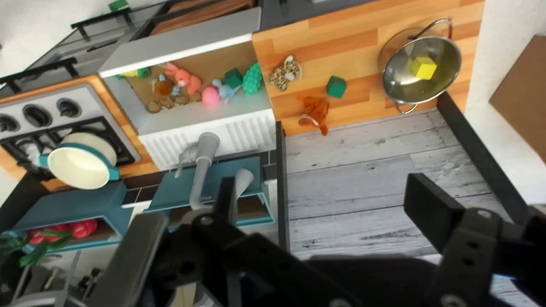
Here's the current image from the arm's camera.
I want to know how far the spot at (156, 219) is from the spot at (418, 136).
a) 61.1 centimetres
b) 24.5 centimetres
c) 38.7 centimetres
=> a
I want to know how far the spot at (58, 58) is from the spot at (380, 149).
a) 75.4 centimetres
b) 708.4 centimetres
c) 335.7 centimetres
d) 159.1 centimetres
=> a
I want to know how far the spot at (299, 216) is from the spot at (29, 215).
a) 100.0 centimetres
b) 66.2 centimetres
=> b
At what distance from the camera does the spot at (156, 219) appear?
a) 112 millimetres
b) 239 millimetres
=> a
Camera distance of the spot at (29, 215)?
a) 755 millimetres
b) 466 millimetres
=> a
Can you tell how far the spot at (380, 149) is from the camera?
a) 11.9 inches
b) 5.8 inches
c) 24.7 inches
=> c
